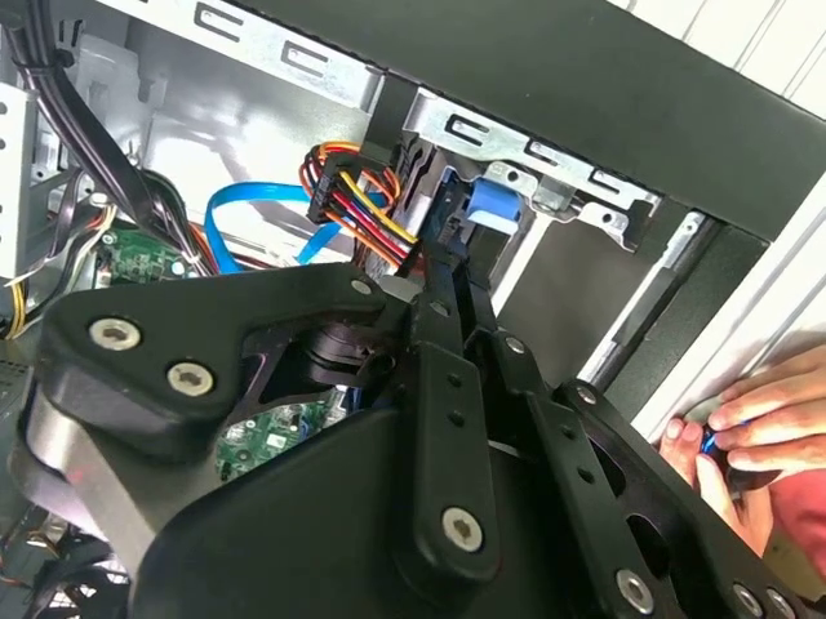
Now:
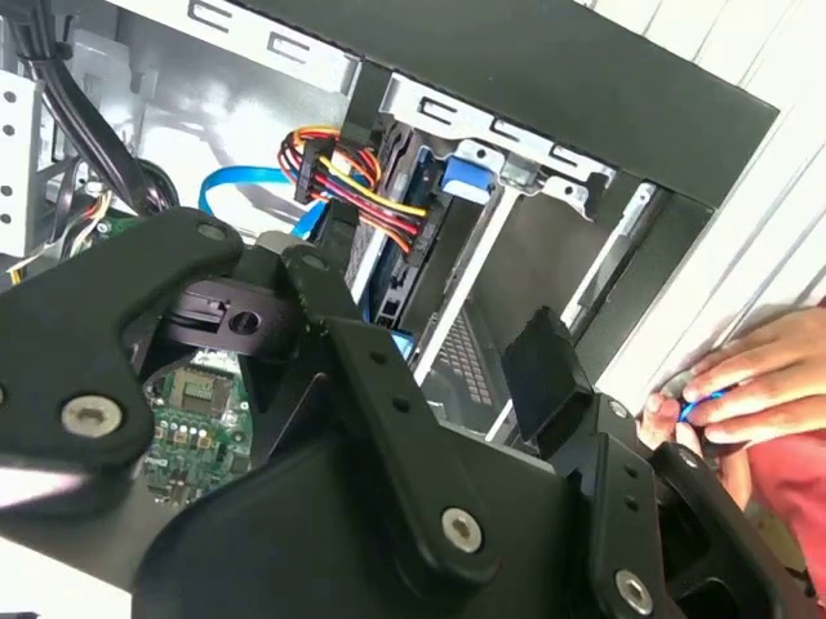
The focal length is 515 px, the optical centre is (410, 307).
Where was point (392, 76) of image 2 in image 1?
[419, 91]
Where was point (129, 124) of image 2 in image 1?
[136, 134]
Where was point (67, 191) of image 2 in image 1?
[69, 204]
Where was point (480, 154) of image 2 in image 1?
[512, 176]
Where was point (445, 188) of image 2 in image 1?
[471, 217]
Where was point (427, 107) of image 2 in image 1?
[456, 126]
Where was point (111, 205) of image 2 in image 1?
[117, 216]
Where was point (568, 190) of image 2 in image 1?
[606, 217]
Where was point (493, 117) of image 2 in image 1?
[529, 139]
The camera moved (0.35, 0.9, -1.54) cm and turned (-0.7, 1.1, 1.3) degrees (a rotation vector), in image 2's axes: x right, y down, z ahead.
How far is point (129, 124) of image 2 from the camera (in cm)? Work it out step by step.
In image 1: (136, 134)
Lens distortion: small
Without the rotation = (136, 134) rotated by (0.7, -1.1, -1.3) degrees = (118, 132)
Disparity in x = 118 - 129 = -11 px
Pixels from centre = 118 - 410 = -292 px
Depth = (focal length * move right - pixels from centre * move ahead) / disparity = (515 * 0.35 - (-292) * (-1.54)) / (-11) = (180.25 - 449.68) / (-11) = -269.43 / (-11) = 24.5 cm
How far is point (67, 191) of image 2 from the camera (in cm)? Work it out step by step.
In image 1: (69, 204)
Lens distortion: small
Without the rotation = (69, 204) rotated by (0.7, -1.1, -1.3) degrees = (51, 204)
Disparity in x = 51 - 67 = -16 px
Pixels from centre = 51 - 410 = -359 px
Depth = (focal length * move right - pixels from centre * move ahead) / disparity = (515 * 0.35 - (-359) * (-1.54)) / (-16) = (180.25 - 552.86) / (-16) = -372.61 / (-16) = 23.3 cm
